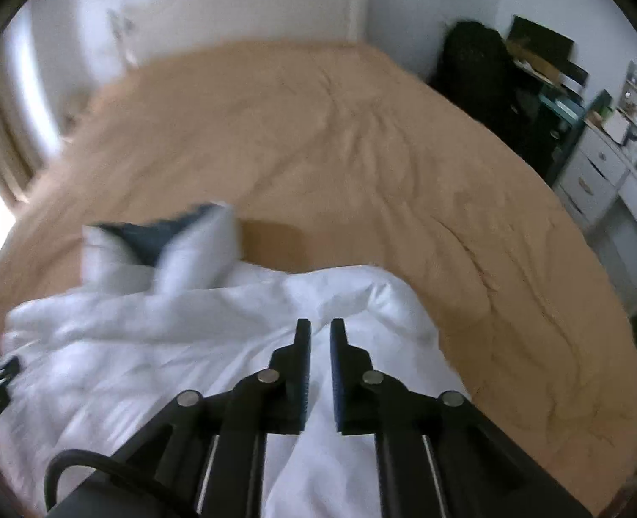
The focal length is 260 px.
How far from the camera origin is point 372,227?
326 mm

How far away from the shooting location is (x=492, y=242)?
0.312 m

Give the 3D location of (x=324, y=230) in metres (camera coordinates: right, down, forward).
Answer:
(0.007, -0.036, 0.323)

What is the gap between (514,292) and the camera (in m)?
0.268

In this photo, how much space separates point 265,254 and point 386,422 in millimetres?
264

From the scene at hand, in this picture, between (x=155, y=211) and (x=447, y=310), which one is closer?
(x=447, y=310)

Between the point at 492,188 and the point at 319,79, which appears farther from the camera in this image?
the point at 319,79

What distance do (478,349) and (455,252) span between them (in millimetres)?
128

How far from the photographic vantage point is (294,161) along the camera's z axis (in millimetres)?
408

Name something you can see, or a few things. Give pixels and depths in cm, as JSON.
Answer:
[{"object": "dark blue cloth", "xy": [146, 241], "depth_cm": 26.7}, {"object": "tan bedcover", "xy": [364, 149], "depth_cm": 42.4}]

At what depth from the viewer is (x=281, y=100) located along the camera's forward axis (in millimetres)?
575

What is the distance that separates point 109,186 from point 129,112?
0.524 metres

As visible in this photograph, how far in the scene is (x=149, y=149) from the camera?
467 millimetres

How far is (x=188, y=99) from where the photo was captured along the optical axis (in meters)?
0.643

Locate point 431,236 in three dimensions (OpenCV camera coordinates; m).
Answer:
(0.146, -0.029, 0.317)

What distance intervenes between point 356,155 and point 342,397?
40.7 cm

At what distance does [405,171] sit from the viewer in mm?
386

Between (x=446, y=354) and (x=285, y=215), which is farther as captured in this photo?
(x=285, y=215)
